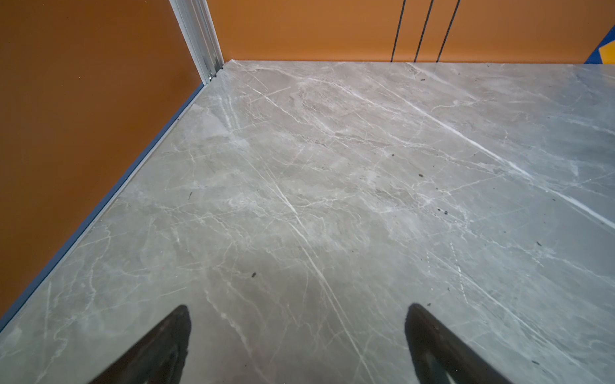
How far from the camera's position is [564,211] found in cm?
18.9

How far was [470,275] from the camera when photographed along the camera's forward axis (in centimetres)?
16.4

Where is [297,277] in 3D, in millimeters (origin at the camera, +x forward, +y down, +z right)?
(170, 61, -8)

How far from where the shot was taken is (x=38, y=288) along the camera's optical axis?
0.176 meters

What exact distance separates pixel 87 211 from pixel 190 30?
31.6cm

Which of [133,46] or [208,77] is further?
[208,77]

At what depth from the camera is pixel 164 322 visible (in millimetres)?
78

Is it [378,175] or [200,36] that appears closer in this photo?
[378,175]

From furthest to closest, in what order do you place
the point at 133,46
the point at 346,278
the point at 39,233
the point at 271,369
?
the point at 133,46 → the point at 39,233 → the point at 346,278 → the point at 271,369

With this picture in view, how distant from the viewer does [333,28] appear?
0.372 metres

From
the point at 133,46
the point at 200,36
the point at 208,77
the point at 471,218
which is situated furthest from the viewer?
the point at 208,77

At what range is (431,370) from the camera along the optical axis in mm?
83

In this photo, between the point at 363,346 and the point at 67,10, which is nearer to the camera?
the point at 363,346

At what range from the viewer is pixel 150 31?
1.040 ft

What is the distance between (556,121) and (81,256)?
1.624 feet

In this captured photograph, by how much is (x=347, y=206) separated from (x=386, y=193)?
1.57 inches

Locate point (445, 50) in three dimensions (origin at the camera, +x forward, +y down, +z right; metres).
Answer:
(0.369, -0.217, 0.226)

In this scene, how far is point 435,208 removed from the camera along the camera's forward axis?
7.80 inches

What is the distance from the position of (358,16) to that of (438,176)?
0.286 m

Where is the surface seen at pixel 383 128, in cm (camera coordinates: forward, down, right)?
(26.6, -7.0, 8.9)

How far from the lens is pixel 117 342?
0.495 feet

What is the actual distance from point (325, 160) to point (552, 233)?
19.4 centimetres

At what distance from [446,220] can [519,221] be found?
0.056 meters
